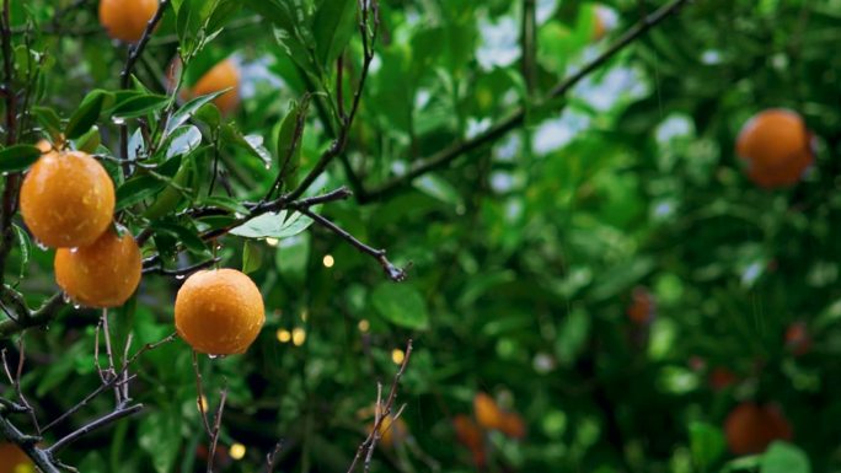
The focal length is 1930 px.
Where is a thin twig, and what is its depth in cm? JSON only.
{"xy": [359, 246], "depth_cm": 143.2}
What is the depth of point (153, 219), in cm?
142.5
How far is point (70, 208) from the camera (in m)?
1.321
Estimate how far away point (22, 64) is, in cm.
141.3
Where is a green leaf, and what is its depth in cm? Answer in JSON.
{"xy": [292, 143], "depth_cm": 145.4}
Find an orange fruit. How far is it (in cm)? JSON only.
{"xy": [67, 199], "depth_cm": 131.6}
